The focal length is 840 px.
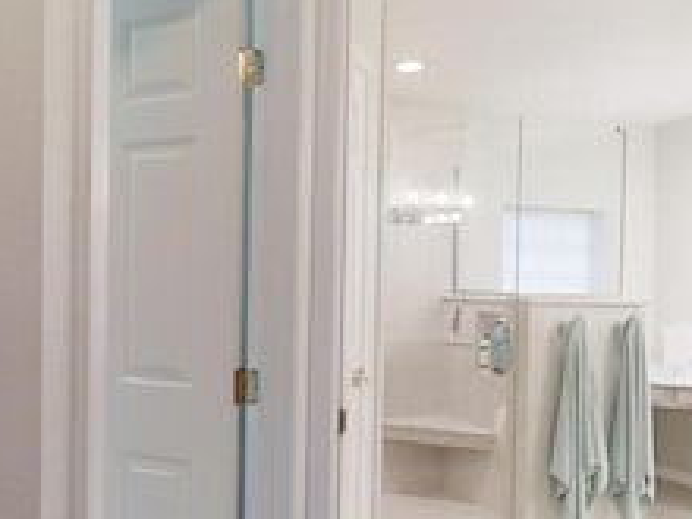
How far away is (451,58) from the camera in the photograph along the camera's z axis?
431cm

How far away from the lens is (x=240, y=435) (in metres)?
1.97

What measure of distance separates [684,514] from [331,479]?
12.3 feet

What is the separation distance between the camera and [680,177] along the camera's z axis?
19.2 ft

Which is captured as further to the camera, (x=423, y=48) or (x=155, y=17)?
(x=423, y=48)

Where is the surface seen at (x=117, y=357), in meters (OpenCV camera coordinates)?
(-0.59, 0.25, 2.06)

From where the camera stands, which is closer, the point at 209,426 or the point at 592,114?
the point at 209,426

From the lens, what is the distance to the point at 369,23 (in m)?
2.99

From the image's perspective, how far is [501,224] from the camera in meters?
5.73

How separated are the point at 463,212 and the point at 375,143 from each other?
2.38 meters

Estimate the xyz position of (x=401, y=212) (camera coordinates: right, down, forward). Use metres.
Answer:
(0.28, -0.27, 5.07)

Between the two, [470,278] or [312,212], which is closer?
[312,212]

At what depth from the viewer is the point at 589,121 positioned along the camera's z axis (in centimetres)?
584

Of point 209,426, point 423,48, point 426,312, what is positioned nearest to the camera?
point 209,426

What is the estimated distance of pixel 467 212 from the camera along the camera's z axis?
5468mm

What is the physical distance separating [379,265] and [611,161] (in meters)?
3.21

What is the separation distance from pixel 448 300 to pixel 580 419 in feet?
3.32

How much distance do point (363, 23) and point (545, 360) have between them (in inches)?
76.6

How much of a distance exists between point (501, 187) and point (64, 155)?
4835 mm

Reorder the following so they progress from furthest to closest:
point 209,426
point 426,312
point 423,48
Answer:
1. point 426,312
2. point 423,48
3. point 209,426

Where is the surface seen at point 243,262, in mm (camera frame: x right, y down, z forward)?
(-252, 8, 1961)

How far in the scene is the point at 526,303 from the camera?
4095mm

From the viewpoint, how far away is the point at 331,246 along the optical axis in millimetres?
2037
